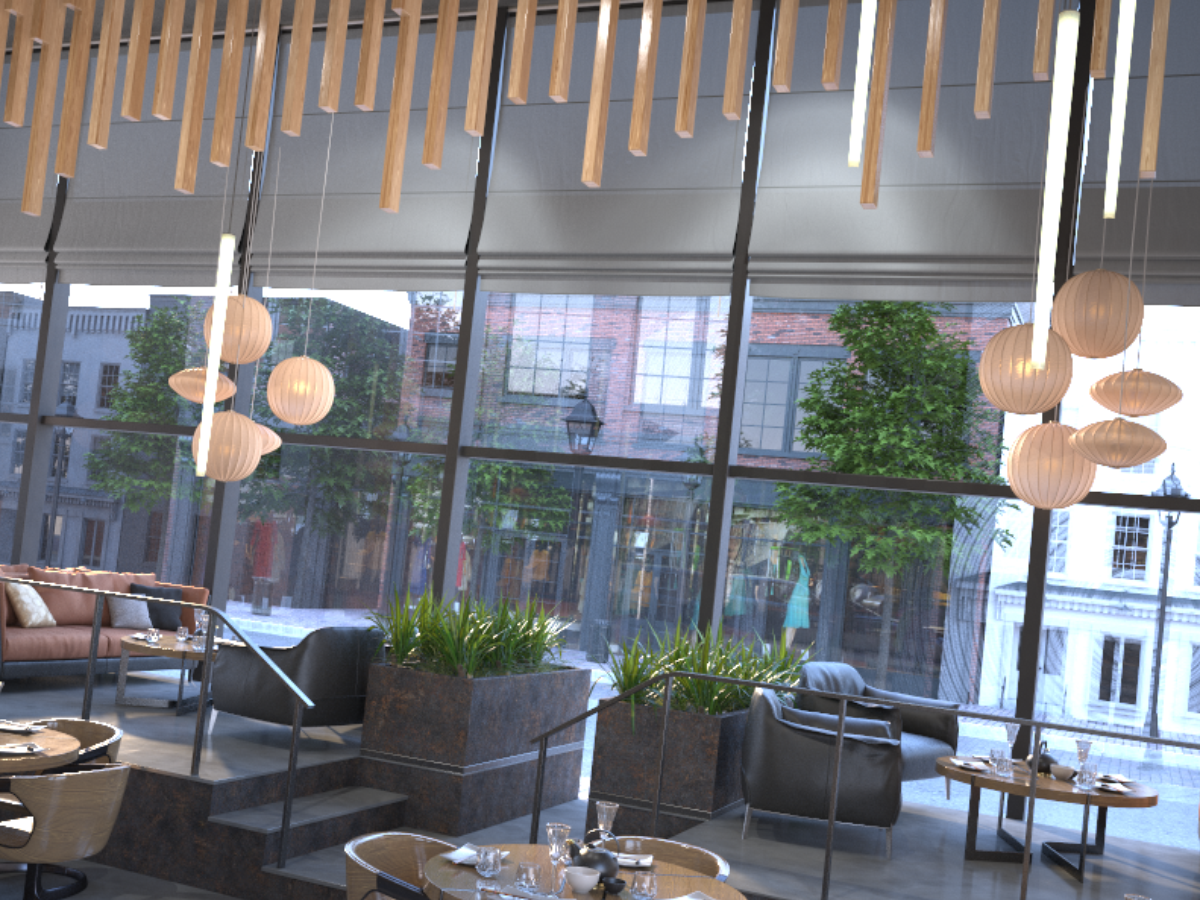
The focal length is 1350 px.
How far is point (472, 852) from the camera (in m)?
4.655
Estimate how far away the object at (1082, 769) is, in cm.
677.0
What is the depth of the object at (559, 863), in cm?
429.9
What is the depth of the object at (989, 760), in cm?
741.2
